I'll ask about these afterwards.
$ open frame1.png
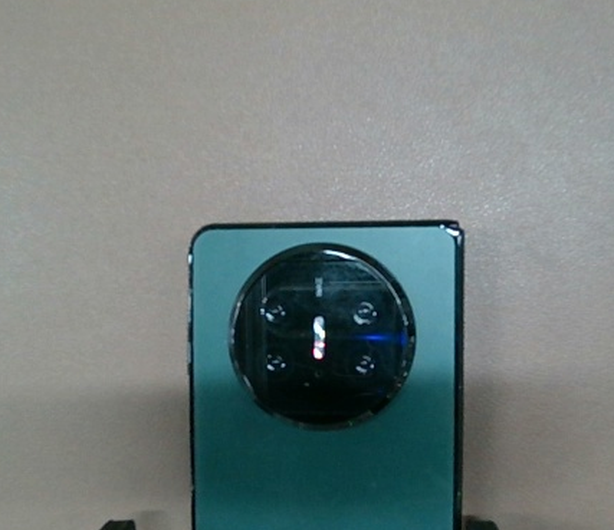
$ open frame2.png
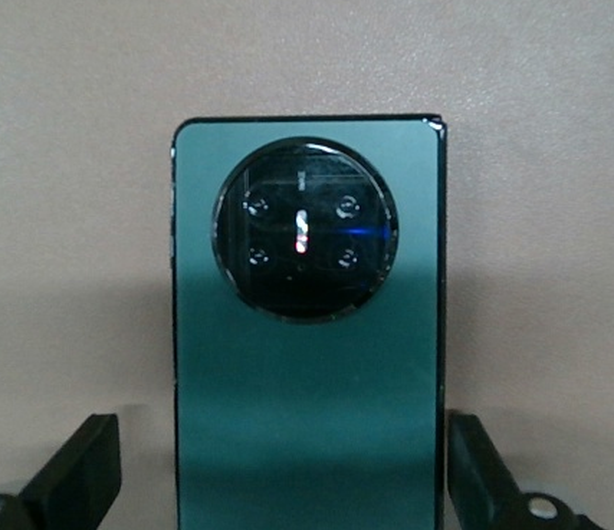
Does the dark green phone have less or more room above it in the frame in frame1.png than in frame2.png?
more
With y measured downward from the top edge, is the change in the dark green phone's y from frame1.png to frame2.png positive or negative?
negative
